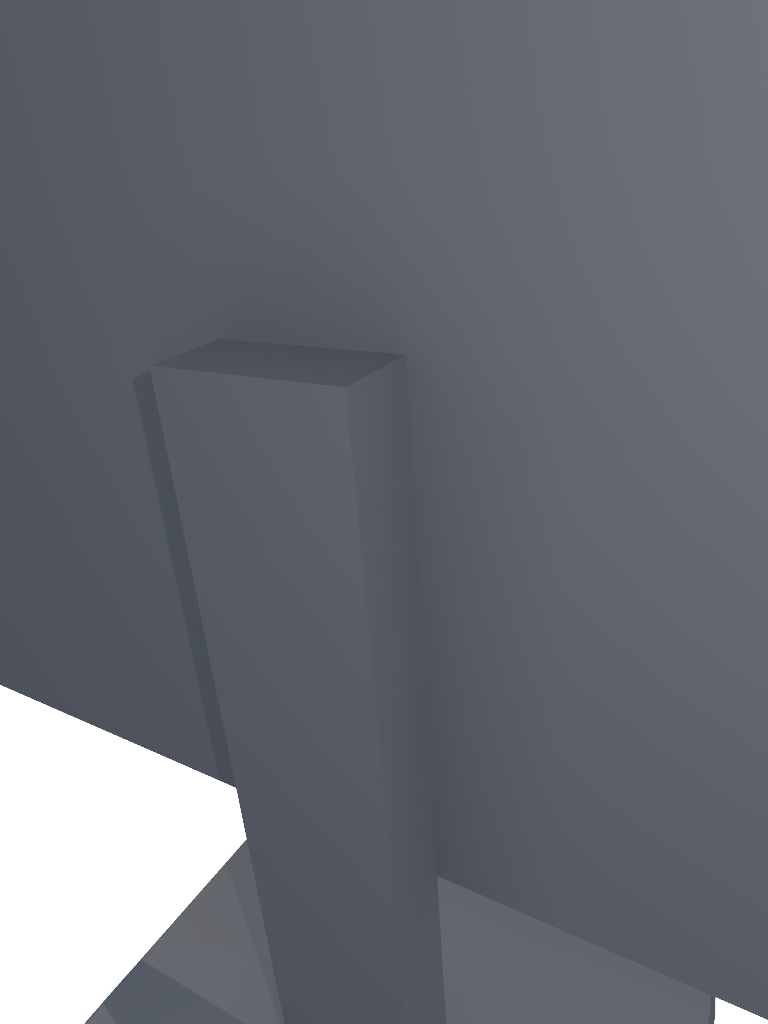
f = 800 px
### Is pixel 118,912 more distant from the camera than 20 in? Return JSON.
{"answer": false}

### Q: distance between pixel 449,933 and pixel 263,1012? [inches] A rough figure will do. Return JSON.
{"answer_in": 3}

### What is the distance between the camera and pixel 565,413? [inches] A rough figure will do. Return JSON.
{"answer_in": 7}

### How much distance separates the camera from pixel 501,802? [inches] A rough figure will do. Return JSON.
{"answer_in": 9}

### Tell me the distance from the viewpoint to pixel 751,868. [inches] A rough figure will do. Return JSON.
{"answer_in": 8}

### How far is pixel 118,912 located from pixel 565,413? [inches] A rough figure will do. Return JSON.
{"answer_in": 13}

